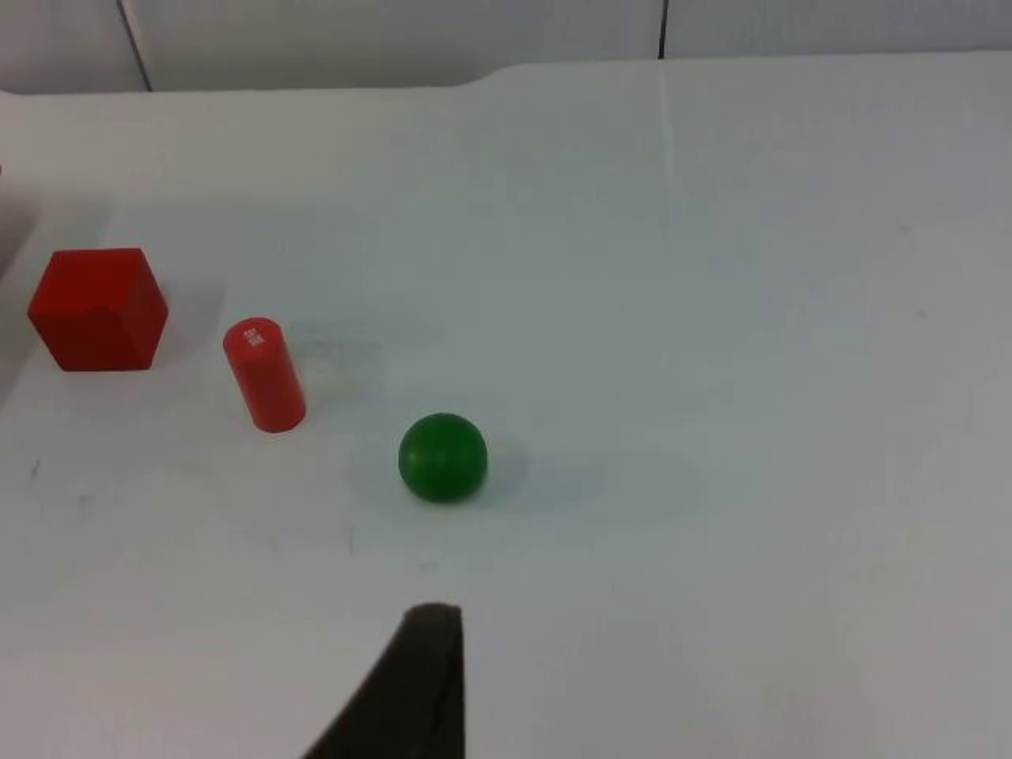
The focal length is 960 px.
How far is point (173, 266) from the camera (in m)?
0.60
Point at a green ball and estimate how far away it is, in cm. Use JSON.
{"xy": [441, 457], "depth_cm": 45.6}
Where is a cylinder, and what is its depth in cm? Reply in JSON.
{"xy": [264, 372], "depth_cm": 47.5}
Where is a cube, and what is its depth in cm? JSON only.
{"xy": [100, 310], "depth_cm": 50.9}
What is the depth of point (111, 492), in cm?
49.0
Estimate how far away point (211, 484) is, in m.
0.49
